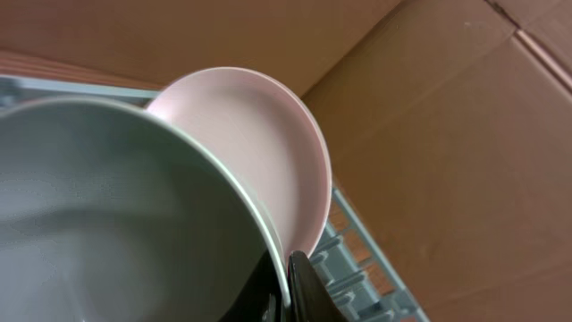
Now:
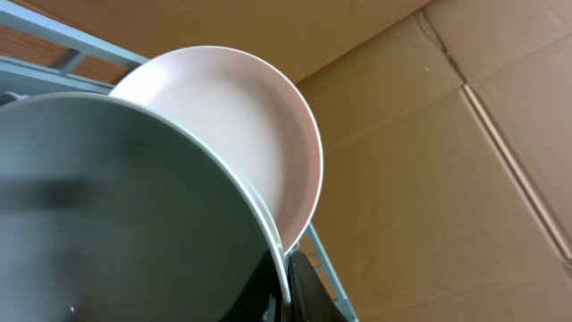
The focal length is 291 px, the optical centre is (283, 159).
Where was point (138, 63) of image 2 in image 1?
[151, 98]
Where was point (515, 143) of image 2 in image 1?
out of view
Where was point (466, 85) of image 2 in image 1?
[519, 31]
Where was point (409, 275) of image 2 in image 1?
[480, 254]
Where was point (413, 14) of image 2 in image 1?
out of view
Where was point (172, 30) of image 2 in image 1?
[191, 51]
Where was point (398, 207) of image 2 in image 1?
[456, 182]
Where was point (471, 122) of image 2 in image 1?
[532, 73]
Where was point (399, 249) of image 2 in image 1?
[465, 228]
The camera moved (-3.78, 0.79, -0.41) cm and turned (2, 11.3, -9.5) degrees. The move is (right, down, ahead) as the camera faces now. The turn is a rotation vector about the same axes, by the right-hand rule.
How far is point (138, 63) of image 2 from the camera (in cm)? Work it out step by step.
In image 1: (151, 98)
Lens distortion: small
With the camera's turn undone = (151, 98) rotated by (-2, -11.3, 9.5) degrees = (89, 74)
Parallax in x = 89 - 138 = -49 px
Pixels from centre = 89 - 283 = -194 px
Depth = (focal length * move right - pixels from centre * move ahead) / parallax = (291 * (-3.78) - (-194) * (-0.41)) / (-49) = (-1099.98 - 79.54) / (-49) = -1179.52 / (-49) = 24.1 cm
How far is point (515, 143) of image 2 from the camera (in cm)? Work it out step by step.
In image 1: out of view, so can't triangulate
Depth by eye ≈ 55.7 cm
